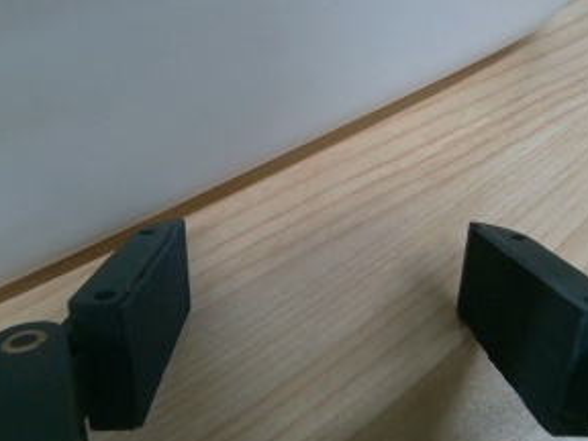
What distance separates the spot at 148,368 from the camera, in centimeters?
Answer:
7.0 centimeters
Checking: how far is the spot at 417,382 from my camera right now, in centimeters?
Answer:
9.7 centimeters
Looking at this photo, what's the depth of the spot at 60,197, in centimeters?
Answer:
8.5 centimeters
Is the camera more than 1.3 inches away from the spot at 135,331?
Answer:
yes
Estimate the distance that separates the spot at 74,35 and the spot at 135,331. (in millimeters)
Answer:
45 millimeters
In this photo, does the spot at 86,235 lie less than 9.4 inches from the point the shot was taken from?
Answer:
yes
